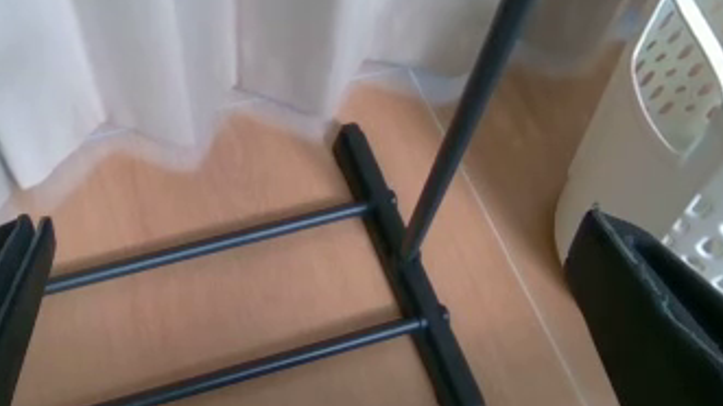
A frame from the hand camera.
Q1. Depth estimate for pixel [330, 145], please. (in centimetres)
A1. Around 103.6 cm.

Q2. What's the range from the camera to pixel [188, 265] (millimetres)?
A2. Pixel [188, 265] sits about 892 mm away.

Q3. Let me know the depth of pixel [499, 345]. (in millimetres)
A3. Somewhere near 885 mm.

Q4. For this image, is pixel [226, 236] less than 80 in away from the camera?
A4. yes

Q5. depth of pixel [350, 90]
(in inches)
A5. Its depth is about 43.1 in.

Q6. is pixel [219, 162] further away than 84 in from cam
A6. no

